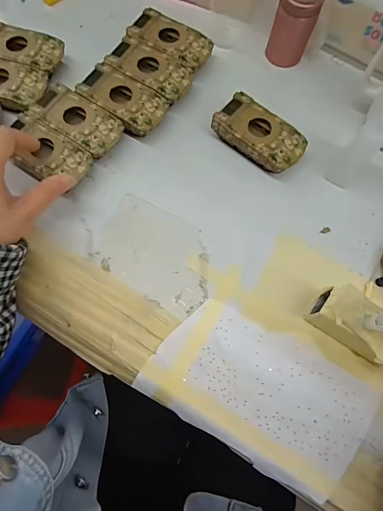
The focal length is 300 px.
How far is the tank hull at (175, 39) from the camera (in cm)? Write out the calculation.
Edges: (135, 20), (209, 58)
True span ~ 9.9 cm
Apparent span = sqrt((209 - 135)**2 + (58 - 20)**2) = 83 px
Distance = focal length * true span / apparent span = 300 * 9.9 / 83 = 35.8 cm
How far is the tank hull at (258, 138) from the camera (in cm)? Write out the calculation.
Edges: (222, 108), (298, 161)
True span ~ 10.0 cm
Apparent span = sqrt((298 - 222)**2 + (161 - 108)**2) = 93 px
Distance = focal length * true span / apparent span = 300 * 10.0 / 93 = 32.3 cm
